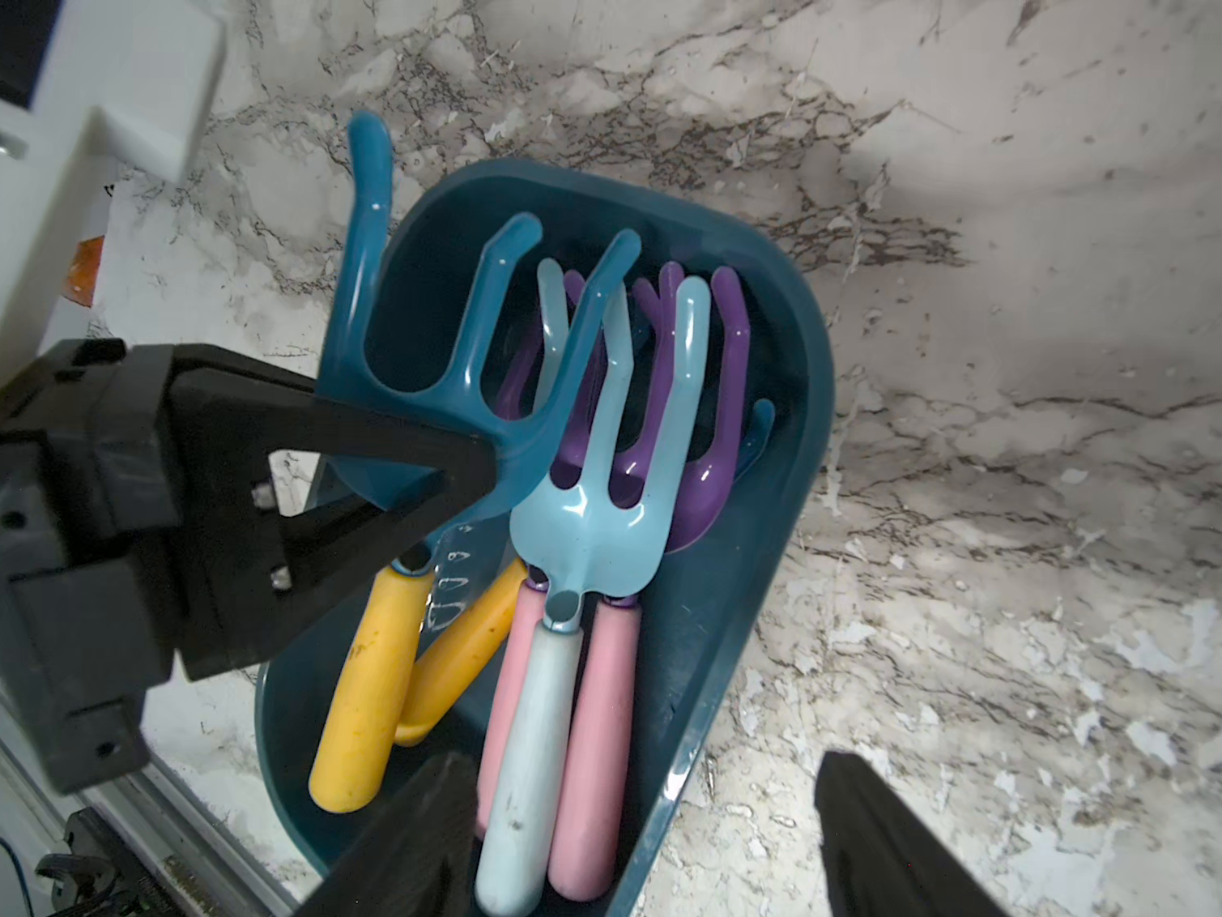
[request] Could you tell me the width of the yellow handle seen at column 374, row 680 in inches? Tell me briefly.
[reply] About 0.8 inches across.
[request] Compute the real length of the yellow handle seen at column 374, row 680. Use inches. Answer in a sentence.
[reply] That's around 3.2 inches.
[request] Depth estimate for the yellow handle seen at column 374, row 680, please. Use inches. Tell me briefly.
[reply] Around 7.0 inches.
